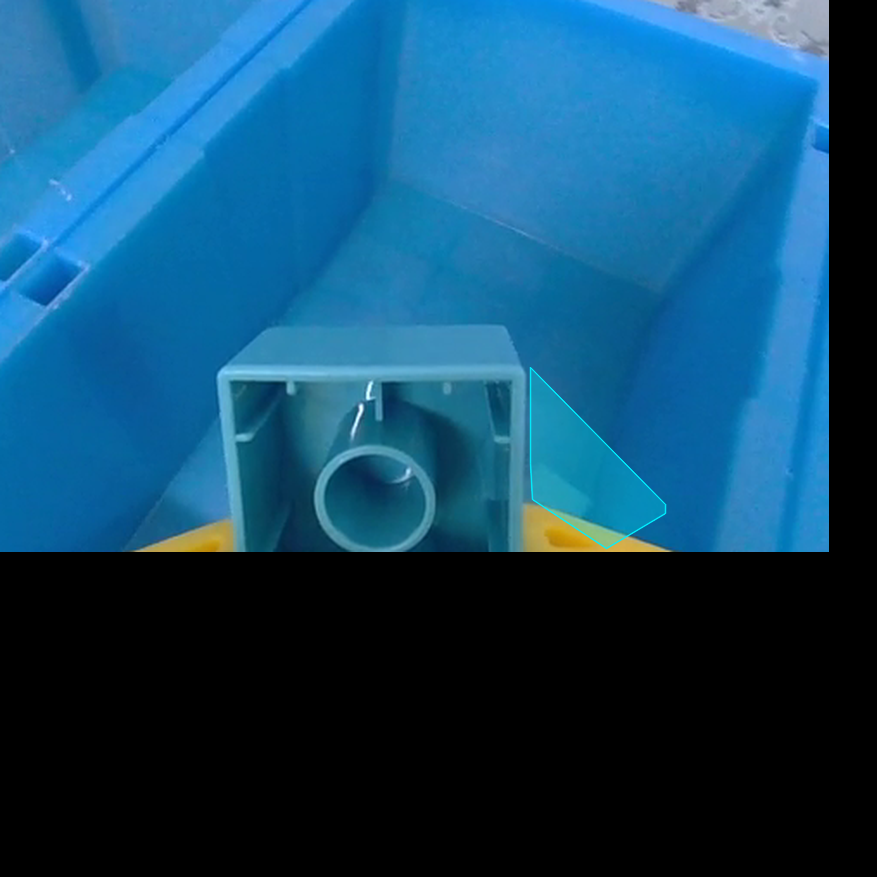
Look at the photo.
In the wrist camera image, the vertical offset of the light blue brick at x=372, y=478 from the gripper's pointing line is 1.7 cm up.
